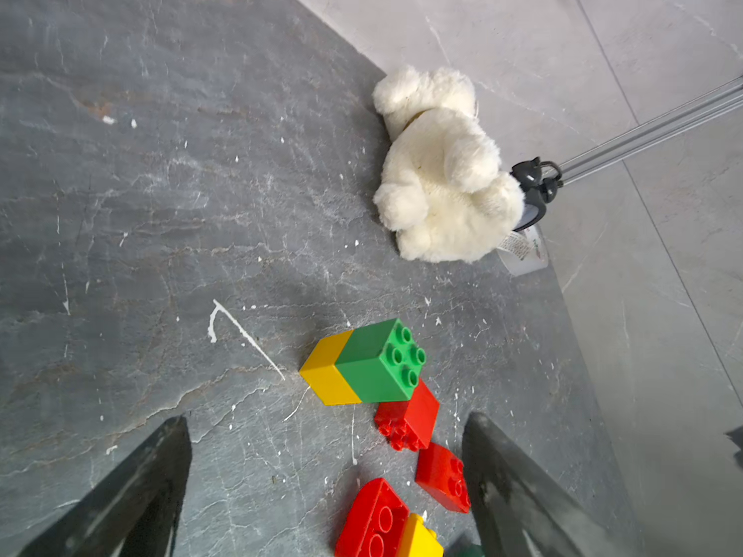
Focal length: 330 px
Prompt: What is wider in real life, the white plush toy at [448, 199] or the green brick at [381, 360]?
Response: the white plush toy

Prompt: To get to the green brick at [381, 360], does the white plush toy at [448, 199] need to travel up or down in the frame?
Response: down

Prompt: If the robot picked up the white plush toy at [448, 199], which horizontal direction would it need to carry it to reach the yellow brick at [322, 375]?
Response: left

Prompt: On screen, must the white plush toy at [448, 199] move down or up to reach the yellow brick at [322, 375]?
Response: down

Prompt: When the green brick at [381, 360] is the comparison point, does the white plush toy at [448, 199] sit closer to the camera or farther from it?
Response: farther

